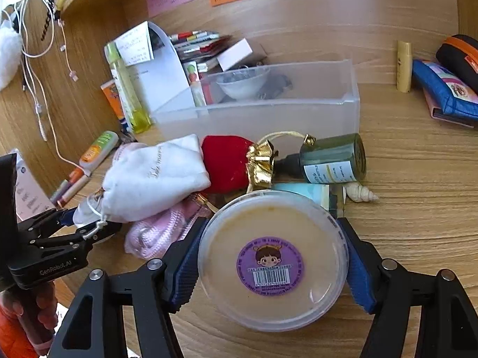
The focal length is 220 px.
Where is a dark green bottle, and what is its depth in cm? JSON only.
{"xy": [333, 160], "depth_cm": 17.1}
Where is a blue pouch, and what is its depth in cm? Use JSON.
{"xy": [441, 92], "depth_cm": 21.4}
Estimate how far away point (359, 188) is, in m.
0.174
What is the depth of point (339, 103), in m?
0.172
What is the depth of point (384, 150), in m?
0.228
